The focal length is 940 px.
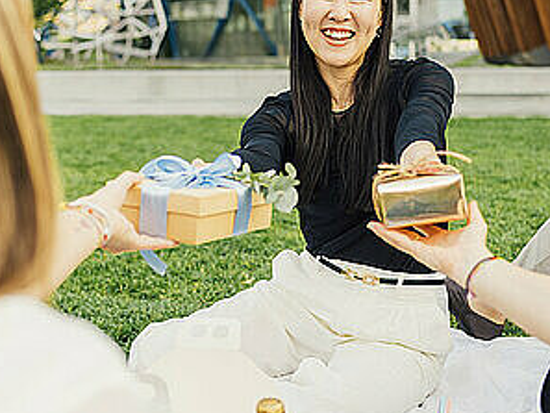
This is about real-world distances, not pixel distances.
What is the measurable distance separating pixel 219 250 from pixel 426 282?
3.18m

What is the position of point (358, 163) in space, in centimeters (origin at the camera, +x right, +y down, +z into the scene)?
(28, -14, 310)

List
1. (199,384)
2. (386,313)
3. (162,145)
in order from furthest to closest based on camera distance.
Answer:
(162,145), (386,313), (199,384)

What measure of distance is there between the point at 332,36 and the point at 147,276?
276 centimetres

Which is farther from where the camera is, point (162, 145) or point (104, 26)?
point (104, 26)

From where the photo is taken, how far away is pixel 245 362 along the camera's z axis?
232cm

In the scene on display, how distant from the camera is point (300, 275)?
10.3ft

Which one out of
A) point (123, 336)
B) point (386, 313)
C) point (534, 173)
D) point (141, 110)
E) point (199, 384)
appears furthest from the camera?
point (141, 110)

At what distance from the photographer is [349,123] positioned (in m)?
3.14

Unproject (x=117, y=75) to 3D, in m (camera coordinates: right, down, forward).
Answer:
(-2.97, -2.49, 17.99)

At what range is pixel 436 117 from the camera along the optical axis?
2.99 metres

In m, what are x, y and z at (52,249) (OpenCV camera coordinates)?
(-0.27, 0.05, 1.16)

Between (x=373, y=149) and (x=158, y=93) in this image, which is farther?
(x=158, y=93)

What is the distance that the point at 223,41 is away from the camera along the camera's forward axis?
121 ft

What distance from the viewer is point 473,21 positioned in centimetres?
2067

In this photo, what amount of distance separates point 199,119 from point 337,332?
10731 mm

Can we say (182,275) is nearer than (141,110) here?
Yes

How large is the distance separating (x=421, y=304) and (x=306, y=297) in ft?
1.22

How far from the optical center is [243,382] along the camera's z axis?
2305 mm

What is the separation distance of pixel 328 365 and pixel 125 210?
0.79 metres

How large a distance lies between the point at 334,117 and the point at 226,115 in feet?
36.0

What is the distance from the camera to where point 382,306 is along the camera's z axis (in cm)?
296

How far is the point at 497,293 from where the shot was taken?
1.90 metres
